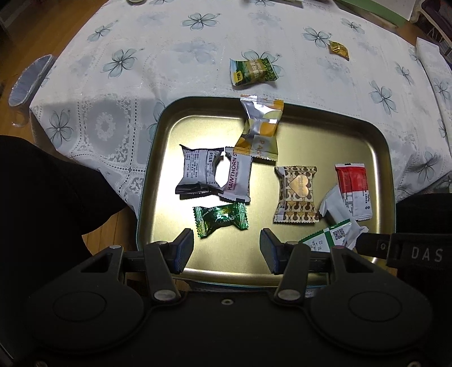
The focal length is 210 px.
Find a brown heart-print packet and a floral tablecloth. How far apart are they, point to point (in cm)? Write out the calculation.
Brown heart-print packet: at (296, 195), depth ≈ 23.6 cm
Floral tablecloth: at (127, 56), depth ≈ 30.1 cm
Difference in the image plane ≈ 36.1 cm
Depth difference = 30.1 - 23.6 = 6.5 cm
Straight-line distance = √(difference in the image plane² + depth difference²) = √(36.1² + 6.5²) = 36.7 cm
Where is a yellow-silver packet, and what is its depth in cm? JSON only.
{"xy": [261, 127], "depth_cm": 23.1}
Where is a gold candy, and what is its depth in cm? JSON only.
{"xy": [339, 50], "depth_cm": 30.9}
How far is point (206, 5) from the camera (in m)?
0.350
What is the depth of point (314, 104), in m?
0.282
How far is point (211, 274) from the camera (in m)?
0.221
